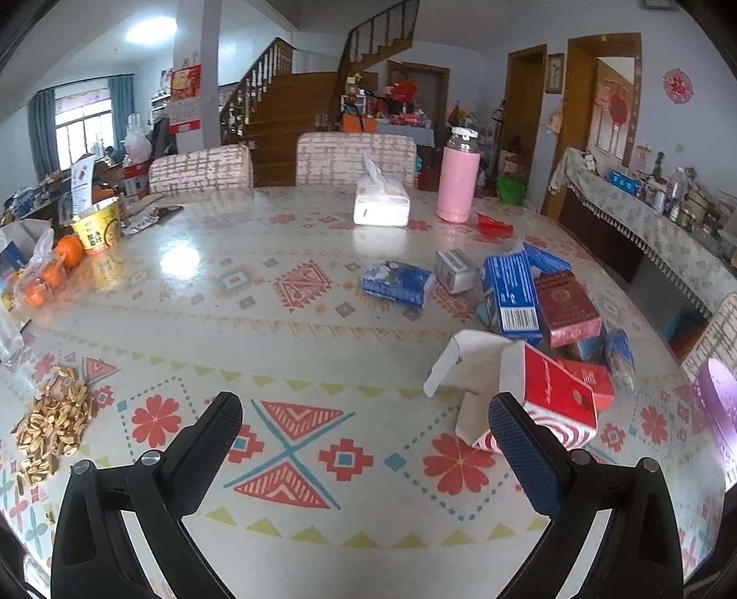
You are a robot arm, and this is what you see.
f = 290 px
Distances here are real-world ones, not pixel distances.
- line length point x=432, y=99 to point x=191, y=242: 4.971 meters
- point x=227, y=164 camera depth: 0.723 meters
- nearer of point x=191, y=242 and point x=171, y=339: point x=171, y=339
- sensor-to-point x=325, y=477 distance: 0.170 meters
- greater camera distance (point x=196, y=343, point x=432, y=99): point x=432, y=99
